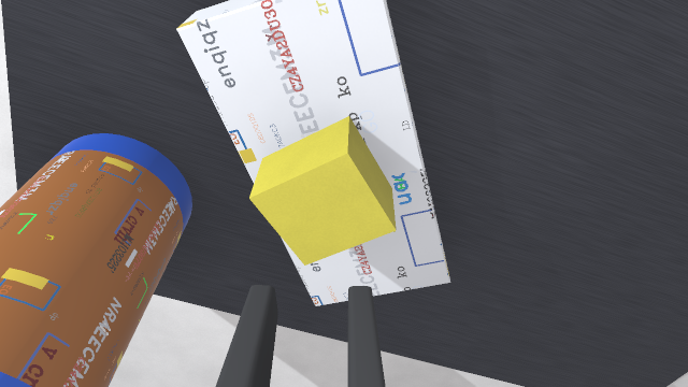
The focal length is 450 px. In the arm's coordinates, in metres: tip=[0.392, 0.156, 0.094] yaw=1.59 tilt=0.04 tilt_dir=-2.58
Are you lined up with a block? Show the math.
Block: at (325, 192)
Going straight down, the gripper lands at: (320, 230)
Gap right in the image ~ 0.002 m
Gap up in the image ~ 0.017 m
Image right, in the arm's axes = (cos(yaw), sin(yaw)) = (cos(1.59), sin(1.59)) = (-0.019, 1.000)
Image up, in the arm's axes = (-sin(yaw), cos(yaw)) = (-1.000, -0.019)
Move = gap right * image right + gap up * image up = 0.002 * (-0.019, 1.000) + 0.017 * (-1.000, -0.019) = (-0.017, 0.002) m
New position = tip + move = (0.392, 0.156) + (-0.017, 0.002) = (0.375, 0.158) m
Length of the move = sqrt((-0.017)**2 + 0.002**2) = 0.017 m
Lined up (within 0.02 m)? 0.017 < 0.02, so yes
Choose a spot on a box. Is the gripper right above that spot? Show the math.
Box: at (310, 88)
Going straight down, the gripper lands at: (320, 230)
Gap right in the image ~ -0.004 m
Gap up in the image ~ 0.044 m
Image right, in the arm's axes = (cos(yaw), sin(yaw)) = (cos(1.59), sin(1.59)) = (-0.019, 1.000)
Image up, in the arm's axes = (-sin(yaw), cos(yaw)) = (-1.000, -0.019)
Move = gap right * image right + gap up * image up = -0.004 * (-0.019, 1.000) + 0.044 * (-1.000, -0.019) = (-0.044, -0.005) m
New position = tip + move = (0.392, 0.156) + (-0.044, -0.005) = (0.348, 0.151) m
Length of the move = sqrt((-0.044)**2 + (-0.005)**2) = 0.044 m
Lined up (within 0.02 m)? 0.044 >= 0.02, so no
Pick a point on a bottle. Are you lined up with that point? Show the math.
Bottle: at (85, 259)
Going straight down, the gripper lands at: (320, 230)
Gap right in the image ~ -0.079 m
Gap up in the image ~ 0.001 m
Image right, in the arm's axes = (cos(yaw), sin(yaw)) = (cos(1.59), sin(1.59)) = (-0.019, 1.000)
Image up, in the arm's axes = (-sin(yaw), cos(yaw)) = (-1.000, -0.019)
Move = gap right * image right + gap up * image up = -0.079 * (-0.019, 1.000) + 0.001 * (-1.000, -0.019) = (0.001, -0.079) m
New position = tip + move = (0.392, 0.156) + (0.001, -0.079) = (0.393, 0.077) m
Length of the move = sqrt(0.001**2 + (-0.079)**2) = 0.079 m
Lined up (within 0.02 m)? 0.079 >= 0.02, so no
